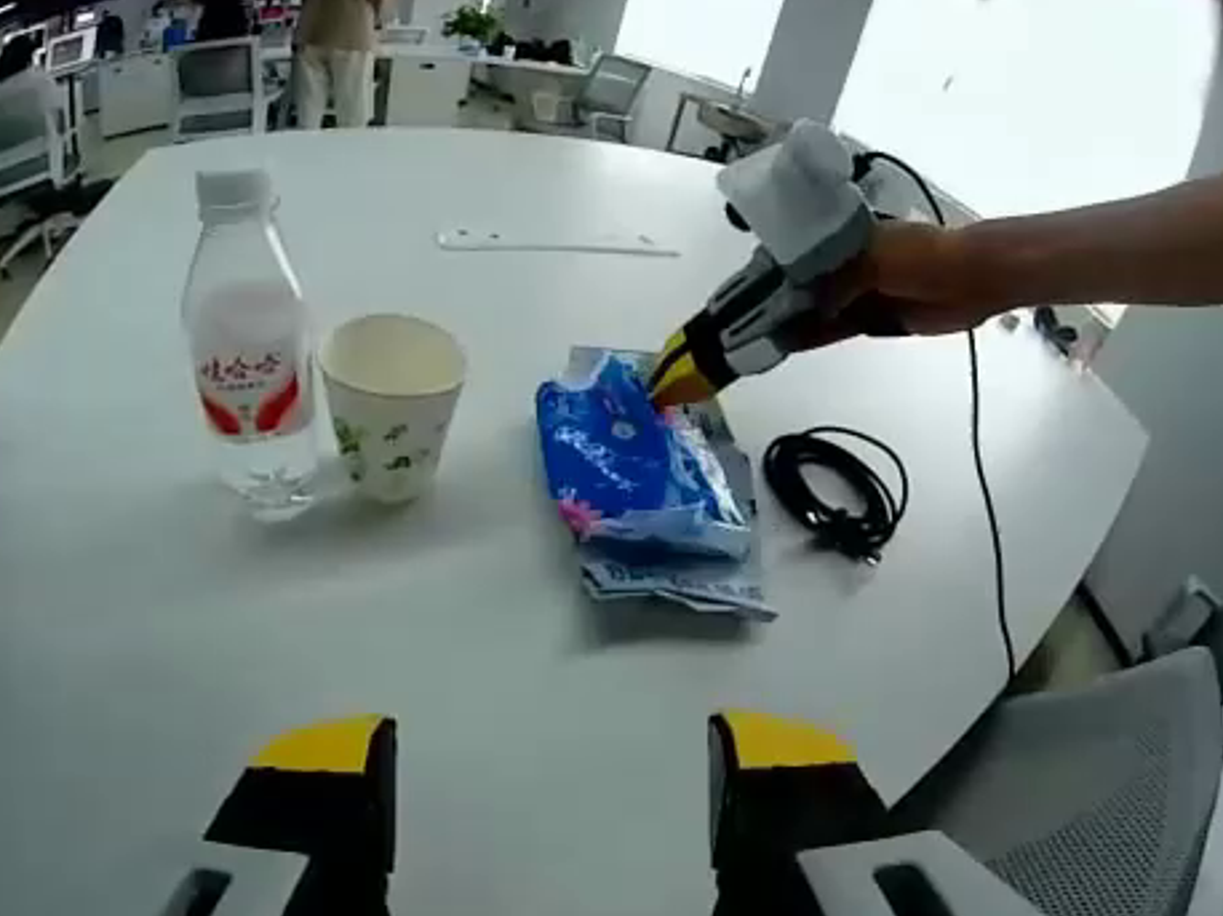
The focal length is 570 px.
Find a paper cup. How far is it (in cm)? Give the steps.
Location: (391, 364)
Edges: (355, 482), (407, 319)
Size in the image = √((407 - 355)² + (482 - 319)²) = 171 px
Real size ≈ 8.7 cm
Distance from the camera = focal length · real size / size in the image = 570 · 8.7 / 171 = 29.0 cm
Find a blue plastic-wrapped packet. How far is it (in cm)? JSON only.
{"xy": [634, 471], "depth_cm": 31.5}
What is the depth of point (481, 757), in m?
0.21
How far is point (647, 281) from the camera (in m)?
0.56
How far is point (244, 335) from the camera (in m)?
0.19
